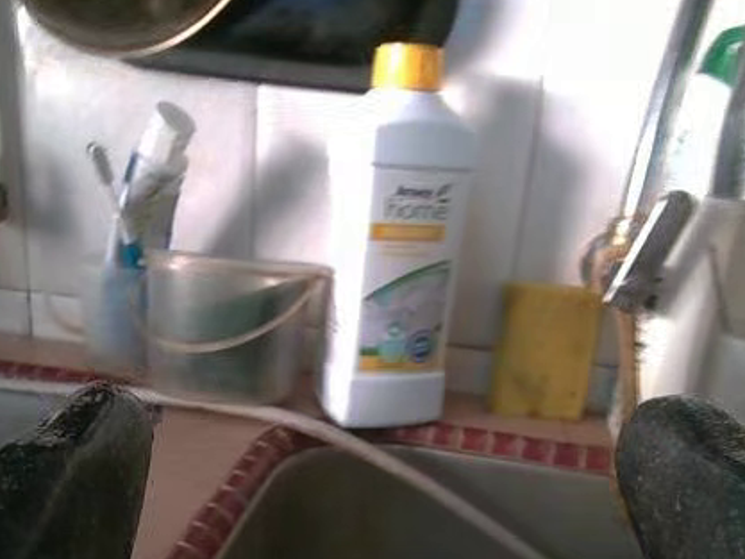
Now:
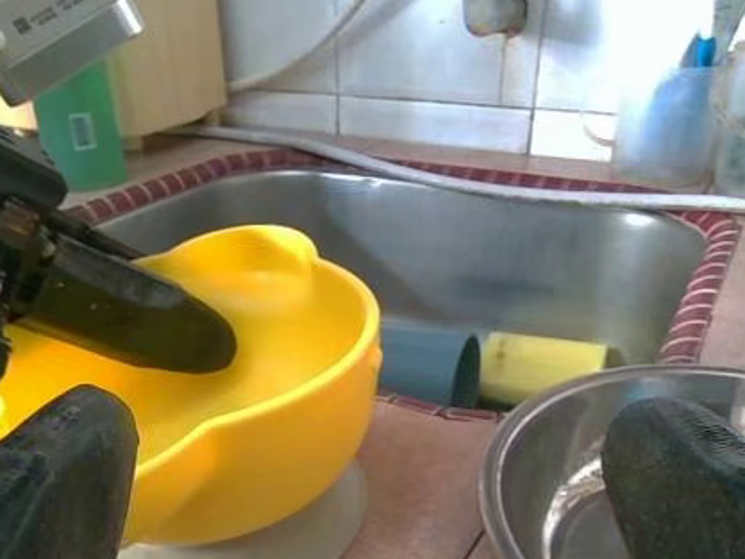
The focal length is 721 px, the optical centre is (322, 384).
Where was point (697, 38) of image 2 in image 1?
[121, 243]
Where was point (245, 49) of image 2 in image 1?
out of view
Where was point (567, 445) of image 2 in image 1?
out of view
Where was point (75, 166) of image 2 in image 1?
out of view
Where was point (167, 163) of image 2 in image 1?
out of view
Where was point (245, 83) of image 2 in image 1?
out of view
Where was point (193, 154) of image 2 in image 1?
out of view
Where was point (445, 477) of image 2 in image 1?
out of view
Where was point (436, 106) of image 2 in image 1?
out of view
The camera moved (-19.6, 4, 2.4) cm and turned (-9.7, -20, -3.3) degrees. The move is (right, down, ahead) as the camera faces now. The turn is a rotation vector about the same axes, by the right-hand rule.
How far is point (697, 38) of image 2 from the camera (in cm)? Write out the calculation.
Match in image 1: (121, 243)
Lens distortion: small
With the camera's turn undone = (121, 243) rotated by (9.7, 20, 3.3) degrees = (387, 112)
Shift in x = 387 - 697 = -310 px
Pixels from centre = 387 - 322 = 65 px
Depth = (focal length * move right - pixels from centre * move ahead) / shift = (721 * (-19.6) - 65 * 2.4) / (-310) = (-14131.6 - 156) / (-310) = -14287.6 / (-310) = 46.1 cm
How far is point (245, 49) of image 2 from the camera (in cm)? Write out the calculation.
Match in image 1: out of view, so can't triangulate
Estimated depth: about 70.6 cm
